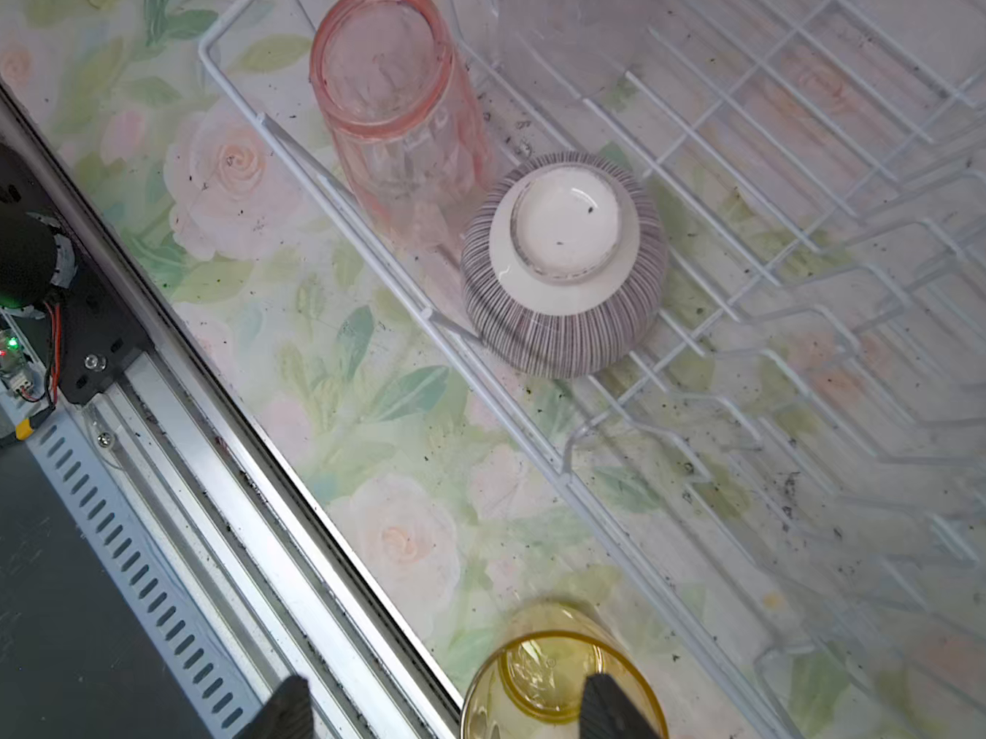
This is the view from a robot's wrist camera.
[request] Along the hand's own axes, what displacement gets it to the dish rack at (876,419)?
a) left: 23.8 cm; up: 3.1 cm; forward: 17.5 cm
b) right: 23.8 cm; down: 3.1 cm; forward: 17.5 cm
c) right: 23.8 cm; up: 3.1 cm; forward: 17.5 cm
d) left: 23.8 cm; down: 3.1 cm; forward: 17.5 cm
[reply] b
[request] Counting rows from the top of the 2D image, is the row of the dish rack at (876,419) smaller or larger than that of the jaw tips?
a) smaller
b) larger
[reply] a
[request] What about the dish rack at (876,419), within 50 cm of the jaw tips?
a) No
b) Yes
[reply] b
